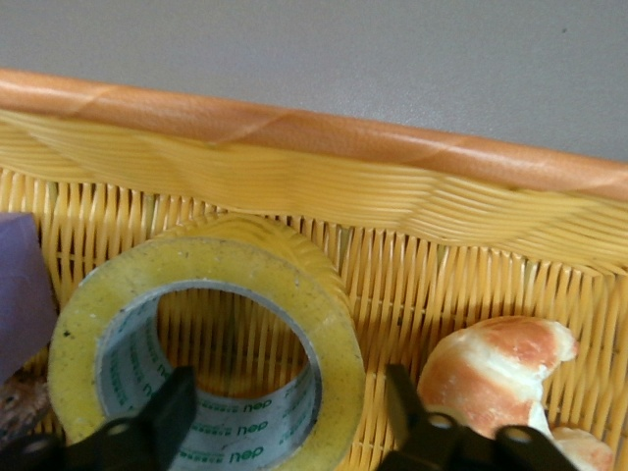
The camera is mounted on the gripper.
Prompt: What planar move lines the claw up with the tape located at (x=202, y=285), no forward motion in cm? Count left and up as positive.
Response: (+2.7, +4.8)

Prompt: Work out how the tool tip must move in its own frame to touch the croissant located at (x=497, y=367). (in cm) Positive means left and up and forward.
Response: (-8.0, +1.2, -1.9)

